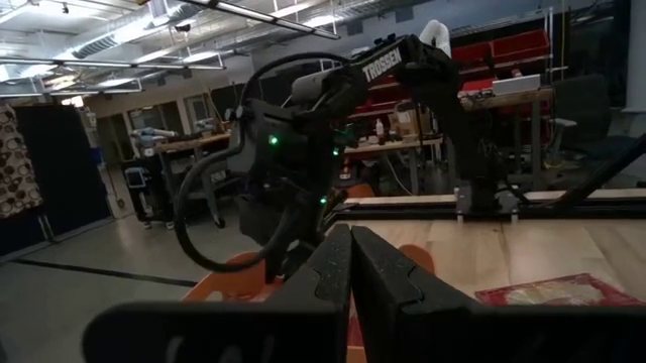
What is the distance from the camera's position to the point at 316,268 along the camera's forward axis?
7.3cm

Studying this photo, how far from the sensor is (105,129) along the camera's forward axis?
207.76 inches

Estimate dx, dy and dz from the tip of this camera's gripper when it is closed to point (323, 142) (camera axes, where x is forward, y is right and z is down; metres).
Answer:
(0.253, -0.012, -0.066)

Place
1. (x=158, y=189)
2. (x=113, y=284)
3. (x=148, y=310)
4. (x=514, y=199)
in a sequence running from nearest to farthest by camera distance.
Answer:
1. (x=148, y=310)
2. (x=514, y=199)
3. (x=113, y=284)
4. (x=158, y=189)

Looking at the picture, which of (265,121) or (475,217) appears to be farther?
(475,217)

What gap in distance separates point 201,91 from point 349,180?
3.532 meters

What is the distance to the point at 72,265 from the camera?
3.361 metres

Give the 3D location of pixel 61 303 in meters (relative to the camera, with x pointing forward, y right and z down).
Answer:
(2.574, -2.105, 0.943)

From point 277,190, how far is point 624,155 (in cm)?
64.5

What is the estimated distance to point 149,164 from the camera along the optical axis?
3.962 m

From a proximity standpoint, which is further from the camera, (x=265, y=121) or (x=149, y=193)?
(x=149, y=193)

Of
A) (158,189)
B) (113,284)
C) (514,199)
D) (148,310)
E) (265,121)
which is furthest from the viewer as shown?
(158,189)

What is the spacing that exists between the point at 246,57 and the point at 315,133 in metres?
5.567

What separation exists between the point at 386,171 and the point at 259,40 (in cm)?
342.5

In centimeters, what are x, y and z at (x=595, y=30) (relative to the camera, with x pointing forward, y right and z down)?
(361.5, 301.5, -172.3)

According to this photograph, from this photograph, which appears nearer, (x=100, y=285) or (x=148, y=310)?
(x=148, y=310)

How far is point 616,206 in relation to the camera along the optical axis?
0.635 m

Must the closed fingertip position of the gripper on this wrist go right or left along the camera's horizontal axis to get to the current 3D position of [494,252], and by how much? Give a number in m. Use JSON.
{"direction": "right", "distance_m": 0.295}

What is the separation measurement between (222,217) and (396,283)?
426.8cm

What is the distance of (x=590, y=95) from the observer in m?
2.535

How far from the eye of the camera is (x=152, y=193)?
13.278 ft

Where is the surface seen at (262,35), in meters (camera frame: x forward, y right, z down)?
(5.243, -1.005, -2.403)

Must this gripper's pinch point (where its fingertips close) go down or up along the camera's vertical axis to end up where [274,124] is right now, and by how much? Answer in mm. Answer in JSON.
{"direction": "up", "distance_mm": 78}

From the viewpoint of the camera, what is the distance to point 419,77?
532mm

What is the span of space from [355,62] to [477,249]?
41.9 cm

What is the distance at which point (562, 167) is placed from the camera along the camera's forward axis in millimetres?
2613

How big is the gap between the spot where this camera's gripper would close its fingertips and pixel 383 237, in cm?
64.9
